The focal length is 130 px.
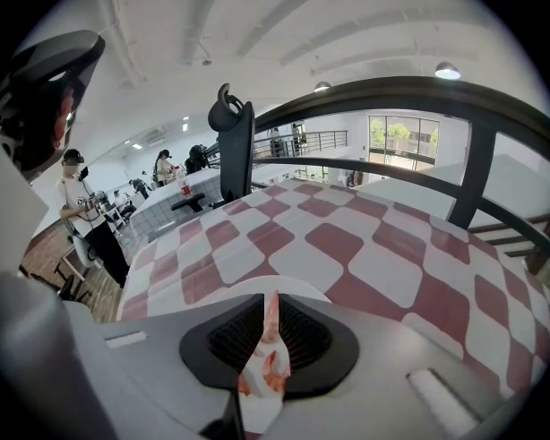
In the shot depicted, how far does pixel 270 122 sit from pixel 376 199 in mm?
523

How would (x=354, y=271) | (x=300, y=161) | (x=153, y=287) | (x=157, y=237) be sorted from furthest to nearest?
1. (x=300, y=161)
2. (x=157, y=237)
3. (x=153, y=287)
4. (x=354, y=271)

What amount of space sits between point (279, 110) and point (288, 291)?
0.609 metres

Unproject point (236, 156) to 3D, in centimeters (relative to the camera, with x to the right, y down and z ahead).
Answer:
(-16.3, -27.0, 53.2)

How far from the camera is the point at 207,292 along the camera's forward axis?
0.157 m

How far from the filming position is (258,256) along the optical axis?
200mm

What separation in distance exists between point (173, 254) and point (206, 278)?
0.127 metres

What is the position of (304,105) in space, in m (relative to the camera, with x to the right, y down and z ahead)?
(0.099, -0.384, 0.374)

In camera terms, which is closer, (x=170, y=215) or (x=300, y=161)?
(x=300, y=161)

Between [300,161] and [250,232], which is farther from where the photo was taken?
[300,161]

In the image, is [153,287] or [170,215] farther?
[170,215]

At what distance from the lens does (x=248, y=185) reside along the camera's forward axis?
21.02 inches

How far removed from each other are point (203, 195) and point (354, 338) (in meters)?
0.976

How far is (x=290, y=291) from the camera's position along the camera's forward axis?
0.136 metres

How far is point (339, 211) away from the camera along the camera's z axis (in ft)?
0.847

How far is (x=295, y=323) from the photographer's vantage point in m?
0.076

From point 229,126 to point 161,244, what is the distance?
55.7 centimetres

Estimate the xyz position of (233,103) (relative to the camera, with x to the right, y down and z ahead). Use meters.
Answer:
(-0.164, -0.474, 0.441)

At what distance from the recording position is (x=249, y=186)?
54.0cm

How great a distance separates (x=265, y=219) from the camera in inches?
11.43

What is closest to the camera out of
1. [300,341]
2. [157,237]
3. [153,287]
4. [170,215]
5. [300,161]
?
[300,341]

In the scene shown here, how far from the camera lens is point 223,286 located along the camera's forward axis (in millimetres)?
164

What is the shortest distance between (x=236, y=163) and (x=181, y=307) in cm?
53.5
